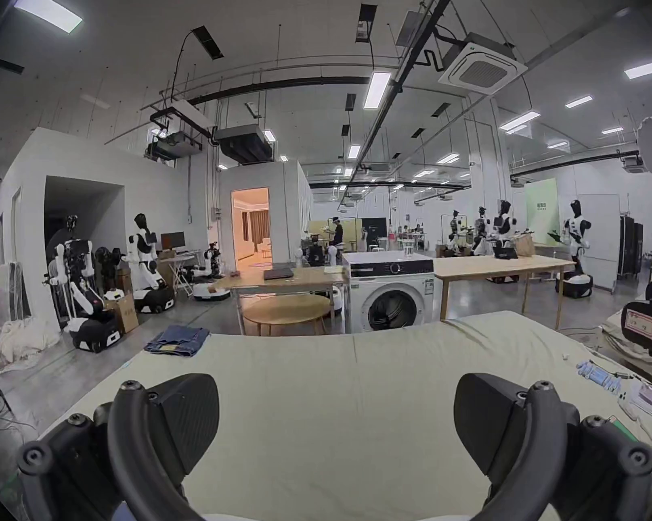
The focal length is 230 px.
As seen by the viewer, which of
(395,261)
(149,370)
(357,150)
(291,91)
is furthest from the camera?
(357,150)

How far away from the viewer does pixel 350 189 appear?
831.9 centimetres

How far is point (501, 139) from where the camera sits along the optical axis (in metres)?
4.890

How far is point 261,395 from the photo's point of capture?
0.615 m

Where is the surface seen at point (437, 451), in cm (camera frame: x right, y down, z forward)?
(24.6, 42.9, 35.4)

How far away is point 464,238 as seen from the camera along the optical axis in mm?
5953

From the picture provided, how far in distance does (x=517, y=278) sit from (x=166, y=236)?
24.201ft

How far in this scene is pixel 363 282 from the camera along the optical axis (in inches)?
56.81

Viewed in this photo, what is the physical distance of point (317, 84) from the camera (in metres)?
3.220

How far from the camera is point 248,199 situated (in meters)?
6.406

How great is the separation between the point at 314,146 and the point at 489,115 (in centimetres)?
669.6

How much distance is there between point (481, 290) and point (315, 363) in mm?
3652

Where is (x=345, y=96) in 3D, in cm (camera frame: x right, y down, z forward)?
(56.3, -500.8, 587.5)

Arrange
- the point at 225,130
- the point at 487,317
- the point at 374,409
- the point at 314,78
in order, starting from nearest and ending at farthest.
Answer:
the point at 374,409 < the point at 487,317 < the point at 314,78 < the point at 225,130

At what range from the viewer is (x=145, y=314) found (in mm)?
2766

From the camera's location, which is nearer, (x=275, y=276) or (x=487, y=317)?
(x=487, y=317)

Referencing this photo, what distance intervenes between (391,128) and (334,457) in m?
9.813

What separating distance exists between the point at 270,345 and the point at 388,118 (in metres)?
8.677

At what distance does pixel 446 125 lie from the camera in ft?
18.141

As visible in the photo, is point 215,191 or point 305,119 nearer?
point 215,191

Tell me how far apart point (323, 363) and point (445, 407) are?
46.4 cm

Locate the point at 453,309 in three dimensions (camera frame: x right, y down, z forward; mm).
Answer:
(1730, 657, 2767)

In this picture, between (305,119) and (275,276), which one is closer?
(275,276)
